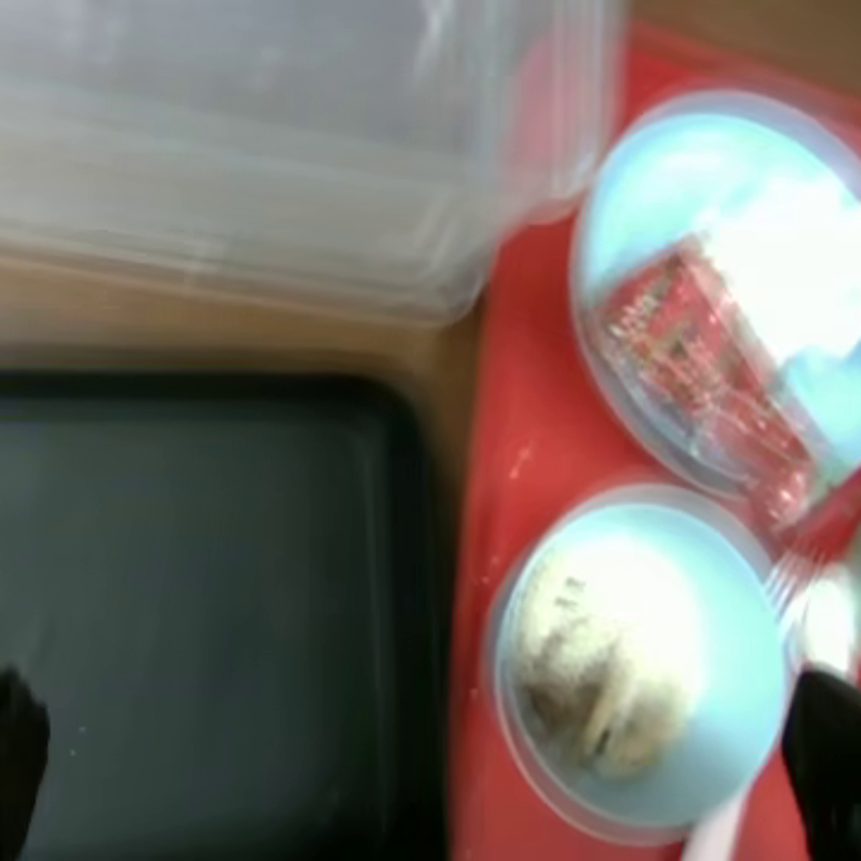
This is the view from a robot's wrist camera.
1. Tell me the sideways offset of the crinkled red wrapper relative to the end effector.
4.5 inches to the right
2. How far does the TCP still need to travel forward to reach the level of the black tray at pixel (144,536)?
around 6.3 inches
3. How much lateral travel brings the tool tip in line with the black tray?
3.8 inches to the left
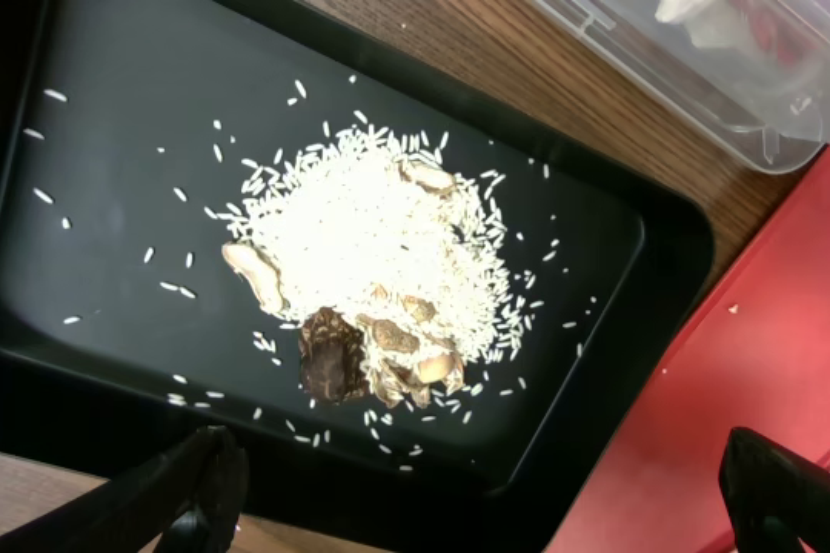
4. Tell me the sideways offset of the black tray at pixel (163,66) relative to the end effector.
4.6 inches to the left
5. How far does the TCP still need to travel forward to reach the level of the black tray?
around 5.0 inches
